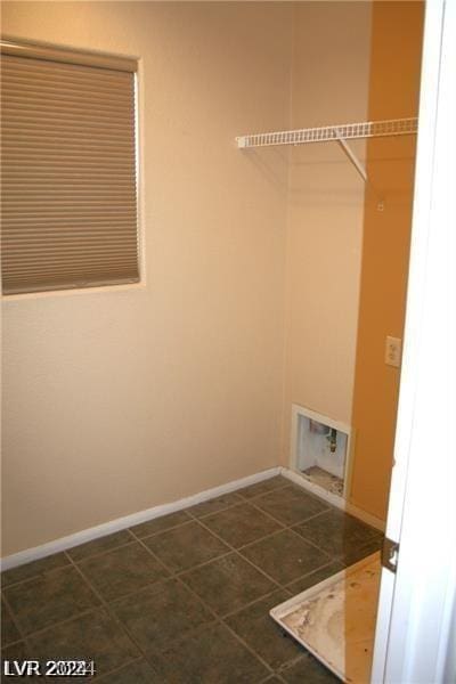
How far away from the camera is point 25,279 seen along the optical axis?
2.20 m

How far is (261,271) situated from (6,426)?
1.43 metres

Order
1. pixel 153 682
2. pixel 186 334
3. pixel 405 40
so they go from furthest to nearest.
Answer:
pixel 186 334
pixel 405 40
pixel 153 682

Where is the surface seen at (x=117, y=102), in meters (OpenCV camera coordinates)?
(-0.45, -0.98, 2.28)

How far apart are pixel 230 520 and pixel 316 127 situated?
1969mm

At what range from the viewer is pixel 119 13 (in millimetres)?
2213

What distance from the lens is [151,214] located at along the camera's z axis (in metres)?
2.45

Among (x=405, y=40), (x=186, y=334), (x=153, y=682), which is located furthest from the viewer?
(x=186, y=334)

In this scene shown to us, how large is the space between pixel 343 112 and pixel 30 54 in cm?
137

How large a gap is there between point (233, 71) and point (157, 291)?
108 centimetres

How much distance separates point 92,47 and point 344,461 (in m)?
2.23

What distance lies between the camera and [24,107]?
2.06m

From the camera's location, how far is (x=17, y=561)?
93.7 inches

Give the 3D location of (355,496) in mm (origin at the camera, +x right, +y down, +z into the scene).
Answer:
(633, 770, 2797)

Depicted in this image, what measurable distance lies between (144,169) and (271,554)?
5.82ft

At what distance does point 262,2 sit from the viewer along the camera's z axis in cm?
263

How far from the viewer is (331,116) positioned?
2.65 m

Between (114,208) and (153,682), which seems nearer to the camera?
(153,682)

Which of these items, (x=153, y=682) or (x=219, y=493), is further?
(x=219, y=493)

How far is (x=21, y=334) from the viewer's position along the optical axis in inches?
87.1

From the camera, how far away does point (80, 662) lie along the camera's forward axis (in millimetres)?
1909

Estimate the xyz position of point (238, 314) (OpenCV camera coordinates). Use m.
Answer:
(0.05, -0.14, 2.85)

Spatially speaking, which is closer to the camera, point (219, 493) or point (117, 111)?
point (117, 111)
